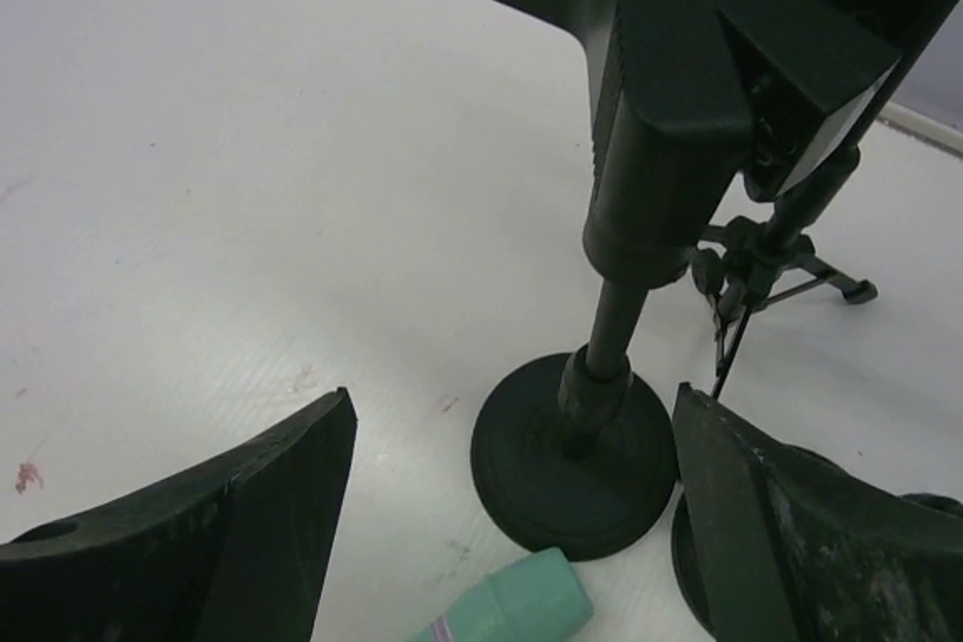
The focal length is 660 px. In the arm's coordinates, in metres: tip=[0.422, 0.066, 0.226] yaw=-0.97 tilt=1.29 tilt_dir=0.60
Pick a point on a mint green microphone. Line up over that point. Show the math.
Mint green microphone: at (525, 609)
Going straight down, the gripper lands at: (518, 522)
Error right in the image ≈ 0.004 m
Error up in the image ≈ -0.042 m
Image right, in the arm's axes = (cos(yaw), sin(yaw)) = (cos(-0.97), sin(-0.97)) = (0.565, -0.825)
Image up, in the arm's axes = (-sin(yaw), cos(yaw)) = (0.825, 0.565)
Move = error right × image right + error up × image up = 0.004 × (0.565, -0.825) + (-0.042) × (0.825, 0.565) = (-0.032, -0.027) m
New position = tip + move = (0.422, 0.066) + (-0.032, -0.027) = (0.390, 0.039) m
Distance to move = √((-0.032)² + (-0.027)²) = 0.042 m
Lined up before moving (within 0.02 m)? 0.042 ≥ 0.02, so no
